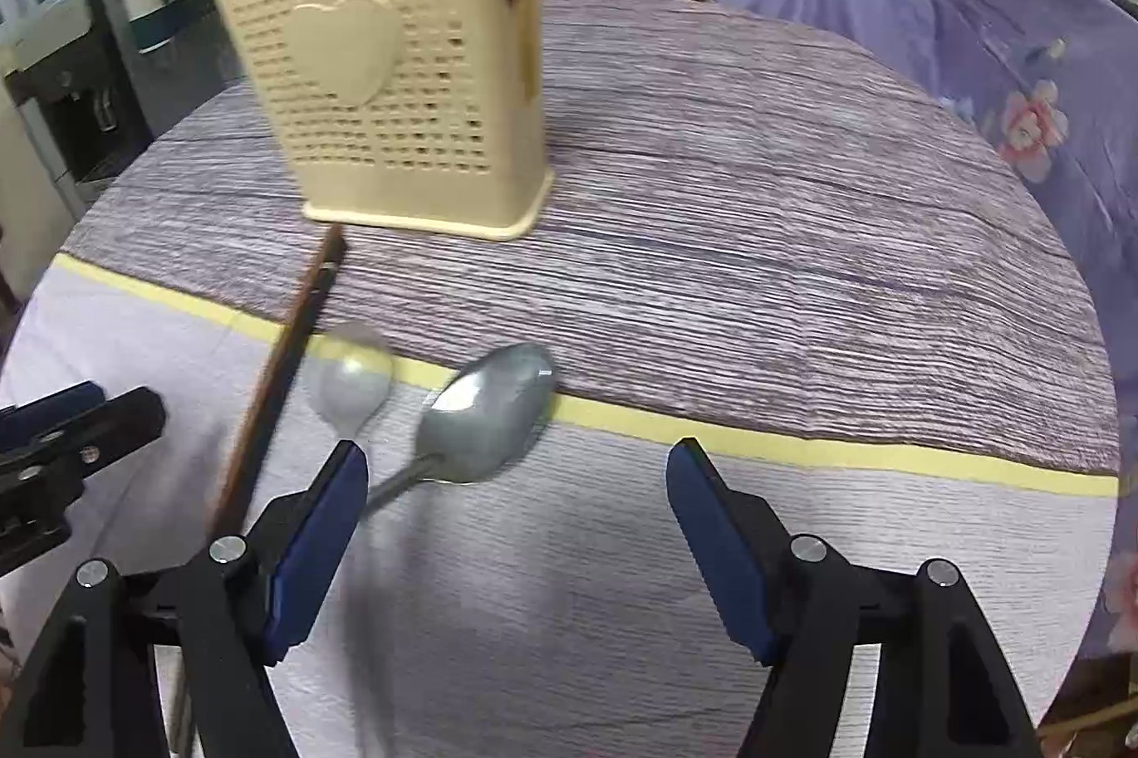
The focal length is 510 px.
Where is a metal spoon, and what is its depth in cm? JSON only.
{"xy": [493, 408], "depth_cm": 15.4}
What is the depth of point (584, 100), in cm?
32.5
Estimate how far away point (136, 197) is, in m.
0.330
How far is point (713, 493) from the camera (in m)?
0.089
